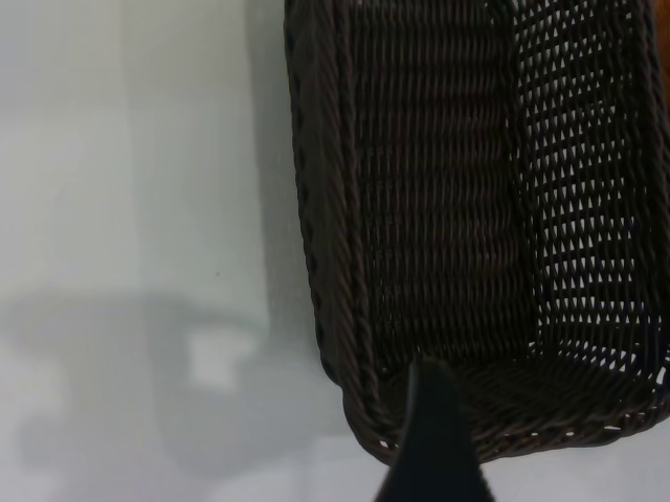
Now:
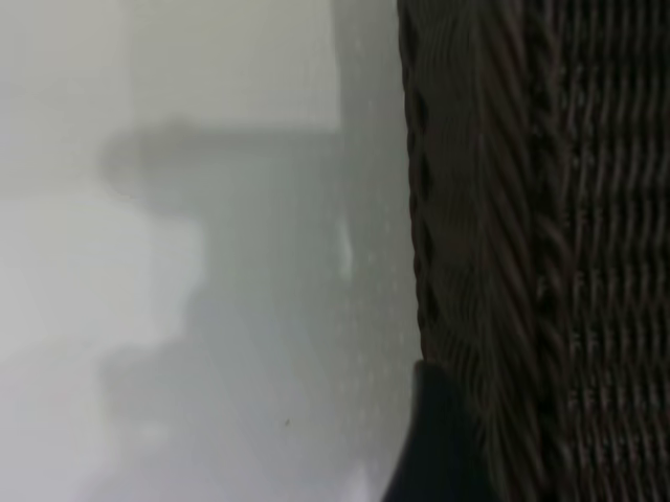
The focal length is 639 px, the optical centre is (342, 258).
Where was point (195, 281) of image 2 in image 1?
[169, 191]
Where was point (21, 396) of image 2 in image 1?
[53, 257]
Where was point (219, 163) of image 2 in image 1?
[186, 121]
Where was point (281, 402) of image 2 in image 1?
[224, 271]
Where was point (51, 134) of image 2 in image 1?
[81, 97]
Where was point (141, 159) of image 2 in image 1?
[137, 115]
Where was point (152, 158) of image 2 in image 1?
[144, 115]
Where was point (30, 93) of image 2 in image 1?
[69, 72]
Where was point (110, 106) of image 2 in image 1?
[119, 83]
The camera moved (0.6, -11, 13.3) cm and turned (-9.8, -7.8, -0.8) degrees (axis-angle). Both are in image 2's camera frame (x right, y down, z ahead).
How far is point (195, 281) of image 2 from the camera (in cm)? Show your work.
Same point in image 1: (169, 191)
Lens distortion: small
Without the rotation = (169, 191) rotated by (9.8, 7.8, 0.8) degrees = (257, 79)
Disparity in y = 79 - 281 = -202 px
Pixels from centre = 79 - 258 = -179 px
Depth = (focal length * move down - pixels from centre * move ahead) / disparity = (639 * (-11) - (-179) * 13.3) / (-202) = (-7029 - (-2380.7)) / (-202) = -4648.3 / (-202) = 23.0 cm
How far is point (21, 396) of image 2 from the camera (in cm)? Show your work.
Same point in image 1: (53, 257)
Lens distortion: small
Without the rotation = (53, 257) rotated by (9.8, 7.8, 0.8) degrees = (150, 146)
Disparity in y = 146 - 396 = -250 px
Pixels from centre = 146 - 258 = -112 px
Depth = (focal length * move down - pixels from centre * move ahead) / disparity = (639 * (-11) - (-112) * 13.3) / (-250) = (-7029 - (-1489.6)) / (-250) = -5539.4 / (-250) = 22.2 cm
